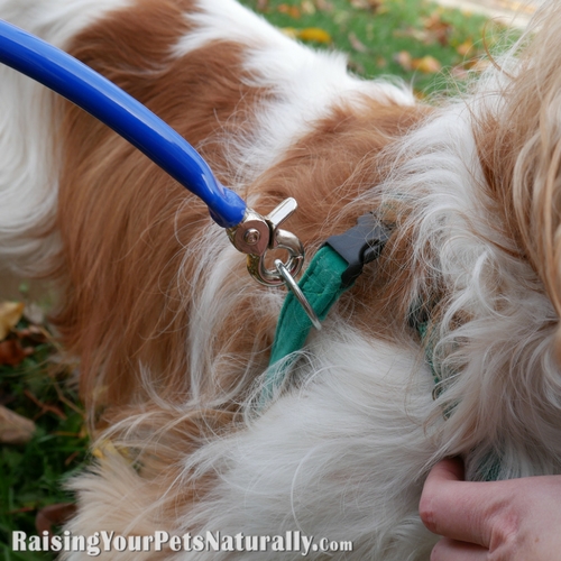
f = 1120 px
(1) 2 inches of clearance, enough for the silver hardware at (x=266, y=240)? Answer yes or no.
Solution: yes
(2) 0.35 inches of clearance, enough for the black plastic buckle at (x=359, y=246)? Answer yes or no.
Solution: no
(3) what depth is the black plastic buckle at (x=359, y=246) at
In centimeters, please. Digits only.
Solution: 55.3
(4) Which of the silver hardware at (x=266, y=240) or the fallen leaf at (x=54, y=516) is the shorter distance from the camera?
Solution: silver hardware
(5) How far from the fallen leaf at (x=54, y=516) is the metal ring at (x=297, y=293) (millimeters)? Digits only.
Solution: 368
